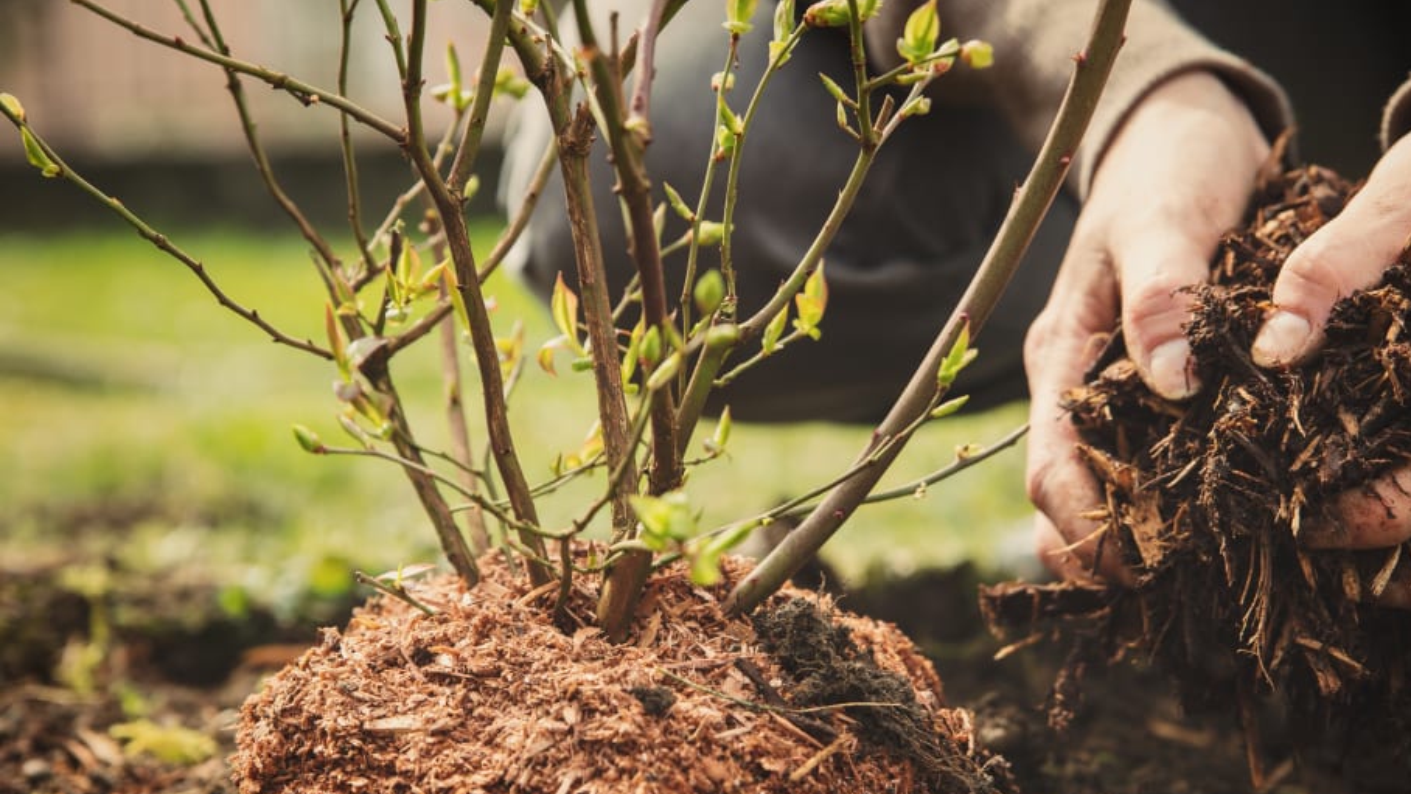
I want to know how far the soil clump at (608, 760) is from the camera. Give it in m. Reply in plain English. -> The soil clump at (608, 760) is at a depth of 0.427 metres.
